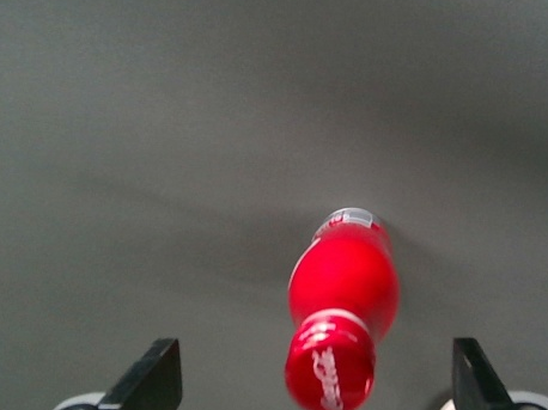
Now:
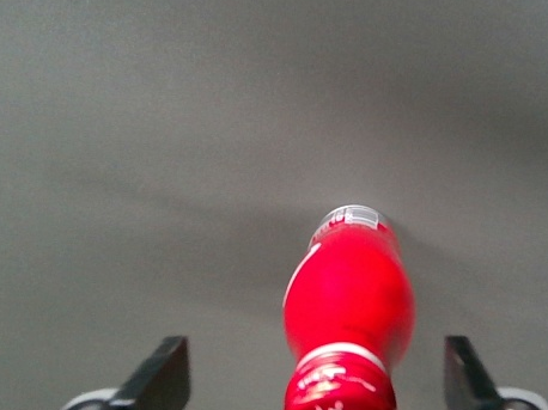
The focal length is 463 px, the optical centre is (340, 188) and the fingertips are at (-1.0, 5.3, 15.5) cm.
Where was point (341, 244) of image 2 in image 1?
[338, 239]
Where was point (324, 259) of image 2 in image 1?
[323, 249]
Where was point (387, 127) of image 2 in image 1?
[382, 139]
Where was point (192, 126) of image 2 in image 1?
[208, 137]
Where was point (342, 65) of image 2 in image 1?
[342, 84]
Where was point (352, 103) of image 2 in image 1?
[351, 118]
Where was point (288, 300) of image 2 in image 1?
[293, 282]
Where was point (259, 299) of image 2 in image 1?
[266, 291]
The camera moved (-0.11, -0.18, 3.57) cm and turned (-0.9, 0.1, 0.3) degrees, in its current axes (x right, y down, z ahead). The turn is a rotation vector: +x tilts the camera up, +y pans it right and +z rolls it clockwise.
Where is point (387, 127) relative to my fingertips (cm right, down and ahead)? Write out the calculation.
In image 1: (382, 139)
Lens distortion: small
Without the rotation = (382, 139) rotated by (0.9, -0.1, -0.3) degrees = (381, 131)
Parallax in x = 381 - 387 = -6 px, too small to triangulate
Depth ≈ 28.0 cm
Right of the camera = (x - centre x) × depth / focal length = (387 - 340) × 28.0 / 463 = 2.8 cm
Down from the camera = (y - centre y) × depth / focal length = (127 - 188) × 28.0 / 463 = -3.7 cm
From the fingertips = (right, down, depth) - fingertips = (2.8, -3.7, 28.0) - (-1.0, 5.3, 15.5) = (3.8, -9.0, 12.5) cm
Is that point where the fingertips would close? no
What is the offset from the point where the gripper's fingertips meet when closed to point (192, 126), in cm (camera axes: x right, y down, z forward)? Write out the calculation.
In image 1: (208, 137)
Lens distortion: small
Without the rotation = (208, 137) rotated by (0.9, -0.1, -0.3) degrees = (207, 130)
Parallax in x = 207 - 192 = 15 px
Pixels from centre = 207 - 340 = -133 px
Depth = (focal length × move right - pixels from centre × move ahead) / parallax = (463 × (-0.11) - (-133) × 3.57) / 15 = (-50.93 - (-474.81)) / 15 = 423.88 / 15 = 28.3 cm
Right of the camera = (x - centre x) × depth / focal length = (192 - 340) × 28.3 / 463 = -9.0 cm
Down from the camera = (y - centre y) × depth / focal length = (126 - 188) × 28.3 / 463 = -3.8 cm
From the fingertips = (right, down, depth) - fingertips = (-9.0, -3.8, 28.3) - (-1.0, 5.3, 15.5) = (-8.0, -9.1, 12.8) cm
Is that point where the fingertips would close? no
